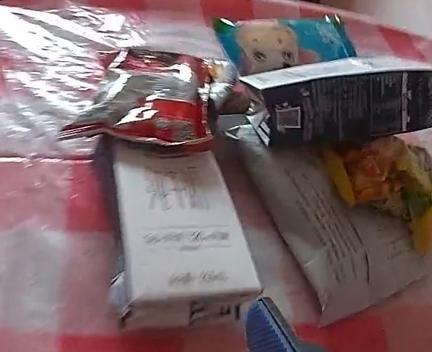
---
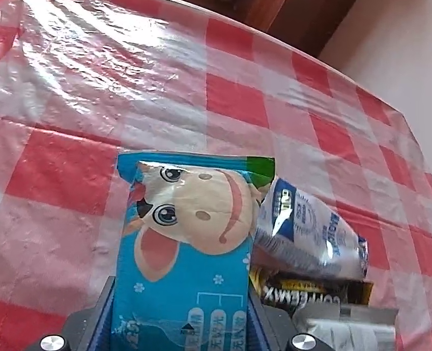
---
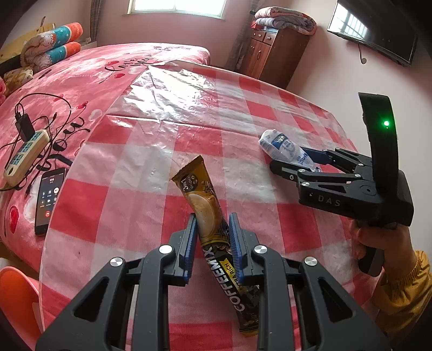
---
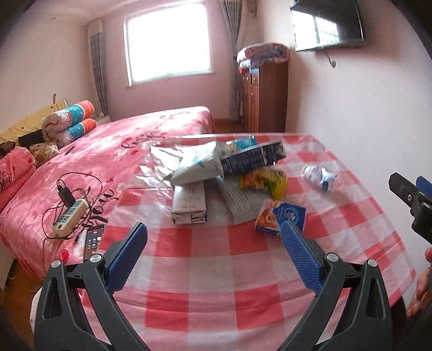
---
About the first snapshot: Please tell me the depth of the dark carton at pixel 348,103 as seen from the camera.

8.2 inches.

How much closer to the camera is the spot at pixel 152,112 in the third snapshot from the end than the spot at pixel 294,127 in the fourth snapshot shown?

45.6 inches.

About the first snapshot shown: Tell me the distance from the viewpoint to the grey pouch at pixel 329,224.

8.0 inches.

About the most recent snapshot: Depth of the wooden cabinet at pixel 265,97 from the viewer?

56.2 inches.

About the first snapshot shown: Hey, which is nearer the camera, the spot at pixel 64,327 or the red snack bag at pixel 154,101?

The spot at pixel 64,327.

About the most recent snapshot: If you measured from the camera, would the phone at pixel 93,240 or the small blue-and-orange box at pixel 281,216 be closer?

The small blue-and-orange box.

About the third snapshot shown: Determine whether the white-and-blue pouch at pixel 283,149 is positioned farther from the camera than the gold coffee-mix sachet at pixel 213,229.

Yes.

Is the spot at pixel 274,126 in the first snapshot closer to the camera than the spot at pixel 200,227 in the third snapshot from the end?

No.

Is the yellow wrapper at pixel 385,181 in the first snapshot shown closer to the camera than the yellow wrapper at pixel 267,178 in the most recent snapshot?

Yes.

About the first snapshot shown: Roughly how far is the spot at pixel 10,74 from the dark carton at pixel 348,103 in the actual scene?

9.3 inches.

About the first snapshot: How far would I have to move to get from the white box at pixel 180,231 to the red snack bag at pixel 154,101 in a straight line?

3.1 inches.

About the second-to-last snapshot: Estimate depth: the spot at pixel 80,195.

4.7 inches.

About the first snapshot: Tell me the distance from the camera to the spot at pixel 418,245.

8.6 inches.

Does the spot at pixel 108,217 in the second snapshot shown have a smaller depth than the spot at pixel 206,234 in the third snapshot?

No.

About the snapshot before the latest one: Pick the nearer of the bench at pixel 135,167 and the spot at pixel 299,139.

The bench at pixel 135,167.

